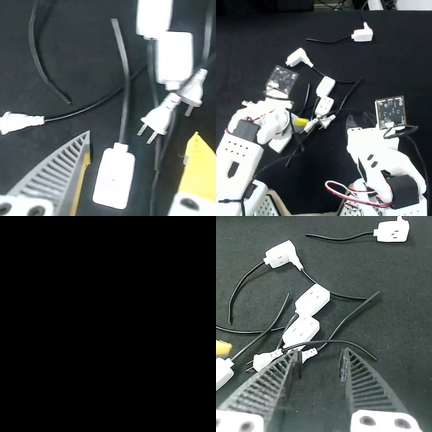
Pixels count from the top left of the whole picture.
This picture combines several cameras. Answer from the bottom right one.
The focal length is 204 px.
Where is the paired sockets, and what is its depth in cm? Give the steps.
Location: (311, 299)
Edges: (298, 313), (325, 289)
Size in the image = √((325 − 298)² + (313 − 289)²) = 36 px
True size ≈ 5.4 cm
Depth = focal length × true size / size in the image = 204 × 5.4 / 36 = 30.6 cm
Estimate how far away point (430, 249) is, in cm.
33.3
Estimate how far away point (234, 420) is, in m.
0.075
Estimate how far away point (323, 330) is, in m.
0.284
